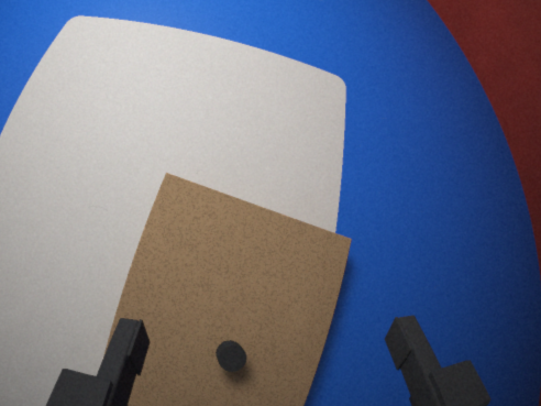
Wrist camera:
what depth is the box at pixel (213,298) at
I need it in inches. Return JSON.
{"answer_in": 6.8}
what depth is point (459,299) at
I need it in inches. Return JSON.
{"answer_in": 10.1}
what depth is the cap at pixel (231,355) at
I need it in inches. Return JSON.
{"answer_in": 6.1}
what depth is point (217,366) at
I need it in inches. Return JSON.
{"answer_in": 6.4}
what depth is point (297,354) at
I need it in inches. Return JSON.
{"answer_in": 7.0}
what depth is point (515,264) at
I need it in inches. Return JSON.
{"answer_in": 12.1}
